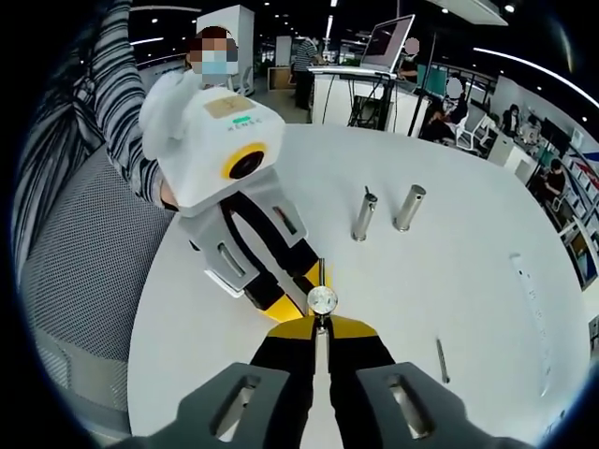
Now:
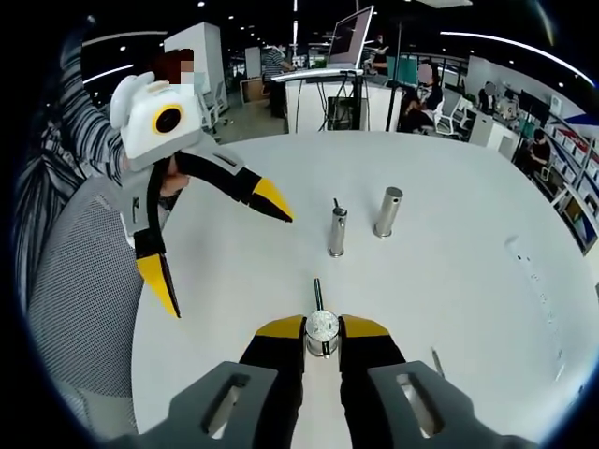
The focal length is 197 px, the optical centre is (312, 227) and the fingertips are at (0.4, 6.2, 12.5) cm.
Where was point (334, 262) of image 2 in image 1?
[356, 245]
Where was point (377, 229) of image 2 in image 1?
[397, 222]
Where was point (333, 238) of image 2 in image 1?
[359, 222]
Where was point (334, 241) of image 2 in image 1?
[359, 225]
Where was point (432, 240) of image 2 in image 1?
[445, 242]
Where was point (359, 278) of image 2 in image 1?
[377, 263]
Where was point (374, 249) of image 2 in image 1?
[393, 240]
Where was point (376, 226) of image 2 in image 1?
[396, 220]
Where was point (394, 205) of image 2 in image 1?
[417, 201]
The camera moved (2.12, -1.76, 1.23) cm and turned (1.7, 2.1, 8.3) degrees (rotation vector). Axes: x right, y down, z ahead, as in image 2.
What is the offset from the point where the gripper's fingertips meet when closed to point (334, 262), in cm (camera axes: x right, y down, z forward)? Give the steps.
Match in image 1: (356, 245)
Lens distortion: small
With the camera's turn undone = (356, 245) rotated by (-1.7, -2.1, -8.3) degrees = (351, 245)
Shift in x = 351 − 334 = 17 px
Pixels from centre = 351 − 312 = 39 px
Depth = (focal length × move right − pixels from centre × move ahead) ÷ shift = (197 × 2.12 − 39 × 1.23) ÷ 17 = (417.64 − 47.97) ÷ 17 = 369.67 ÷ 17 = 21.7 cm
Right of the camera = (x − centre x) × depth ÷ focal length = (334 − 312) × 21.7 ÷ 197 = 2.4 cm
Down from the camera = (y − centre y) × depth ÷ focal length = (262 − 227) × 21.7 ÷ 197 = 3.9 cm
From the fingertips = (right, down, depth) − fingertips = (2.4, 3.9, 21.7) − (0.4, 6.2, 12.5) = (2.0, -2.3, 9.2) cm
Is that point where the fingertips would close? no
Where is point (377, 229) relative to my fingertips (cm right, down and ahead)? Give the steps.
Match in image 1: (397, 222)
Lens distortion: too large to triangulate
Estimated depth ≈ 23.5 cm
Right of the camera ≈ 8.1 cm
Down from the camera ≈ 0.2 cm
From the fingertips = (right, down, depth) − fingertips = (8.1, 0.2, 23.5) − (0.4, 6.2, 12.5) = (7.7, -6.0, 11.0) cm
Is that point where the fingertips would close? no
